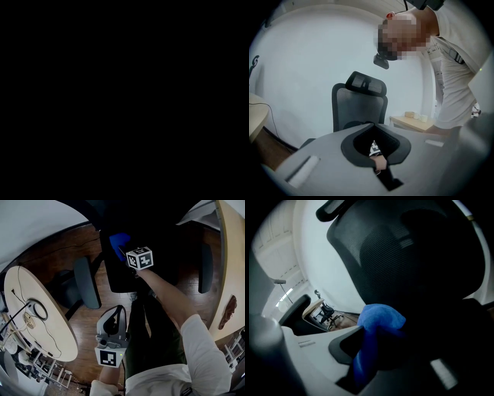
Work out which of the surface at 364,101 and the surface at 338,98 is closer to the camera. Reply in plain English. Between the surface at 364,101 and the surface at 338,98, the one more in the foreground is the surface at 338,98.
Compute the depth of the surface at 377,107 in camera coordinates. In mm, please. Reply in plain English. The camera depth at the surface at 377,107 is 544 mm.
What's farther from the viewpoint: the surface at 347,109 or the surface at 366,80? Reply in plain English. Out of the surface at 347,109 and the surface at 366,80, the one further from the camera is the surface at 366,80.
